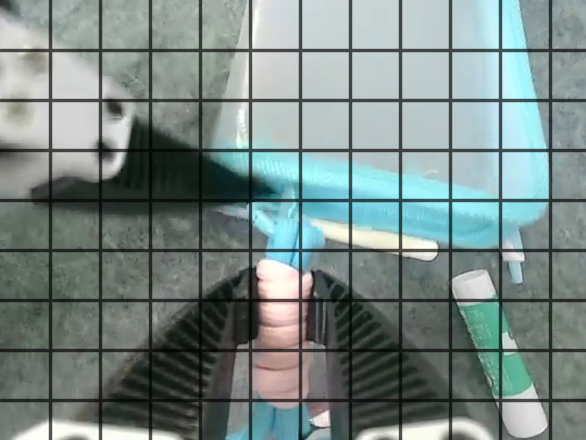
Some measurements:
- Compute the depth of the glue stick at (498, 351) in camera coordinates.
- 8.8 inches.
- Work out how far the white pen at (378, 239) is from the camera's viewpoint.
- 9.2 inches.
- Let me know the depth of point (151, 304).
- 9.1 inches.
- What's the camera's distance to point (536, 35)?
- 10.1 inches.
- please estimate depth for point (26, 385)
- 8.8 inches.
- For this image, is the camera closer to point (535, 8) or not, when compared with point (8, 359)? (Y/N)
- N.
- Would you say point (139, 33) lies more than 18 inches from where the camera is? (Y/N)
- N.
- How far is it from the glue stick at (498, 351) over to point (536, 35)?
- 6.9 inches.
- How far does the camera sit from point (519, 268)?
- 9.7 inches.
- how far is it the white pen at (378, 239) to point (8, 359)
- 7.1 inches.
